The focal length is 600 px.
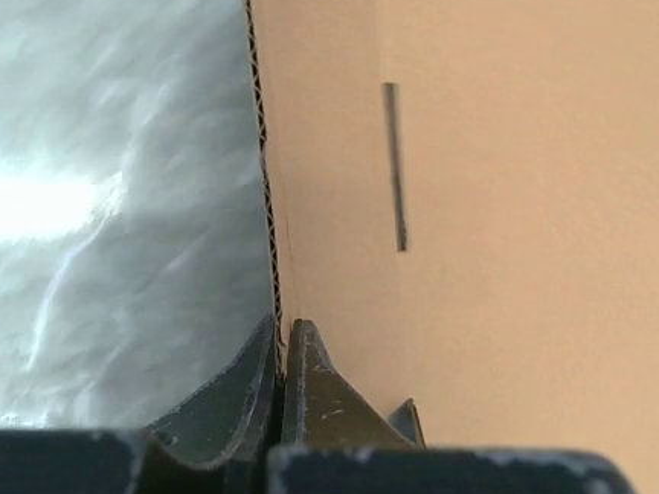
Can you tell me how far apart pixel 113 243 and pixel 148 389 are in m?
0.06

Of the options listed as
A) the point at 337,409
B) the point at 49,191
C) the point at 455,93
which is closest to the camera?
the point at 337,409

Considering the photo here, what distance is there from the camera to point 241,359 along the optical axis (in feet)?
0.37

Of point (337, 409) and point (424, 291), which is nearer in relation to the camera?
point (337, 409)

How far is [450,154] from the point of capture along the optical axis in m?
0.23

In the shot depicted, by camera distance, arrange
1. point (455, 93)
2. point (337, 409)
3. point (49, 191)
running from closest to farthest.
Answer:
point (337, 409) < point (49, 191) < point (455, 93)

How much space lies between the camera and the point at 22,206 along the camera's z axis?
0.21 m

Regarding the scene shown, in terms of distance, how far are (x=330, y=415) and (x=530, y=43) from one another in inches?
7.84

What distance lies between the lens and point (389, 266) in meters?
0.23

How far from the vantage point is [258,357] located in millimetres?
112

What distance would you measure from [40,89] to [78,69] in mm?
15

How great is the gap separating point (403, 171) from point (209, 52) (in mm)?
87

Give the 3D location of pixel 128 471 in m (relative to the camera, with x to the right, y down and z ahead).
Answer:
(-0.012, 0.013, 0.035)

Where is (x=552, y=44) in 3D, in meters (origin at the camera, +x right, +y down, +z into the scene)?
(0.088, -0.080, 0.239)

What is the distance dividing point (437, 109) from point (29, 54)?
14.9 cm

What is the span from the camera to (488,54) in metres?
0.23

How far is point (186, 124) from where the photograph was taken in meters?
0.23

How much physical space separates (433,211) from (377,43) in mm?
67

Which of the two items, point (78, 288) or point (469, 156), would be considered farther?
point (469, 156)

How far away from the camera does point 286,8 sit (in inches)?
8.76

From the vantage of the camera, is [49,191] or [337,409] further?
[49,191]

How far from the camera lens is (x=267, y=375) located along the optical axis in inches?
4.07

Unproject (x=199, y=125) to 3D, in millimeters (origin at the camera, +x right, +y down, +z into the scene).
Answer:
(-50, -46, 228)
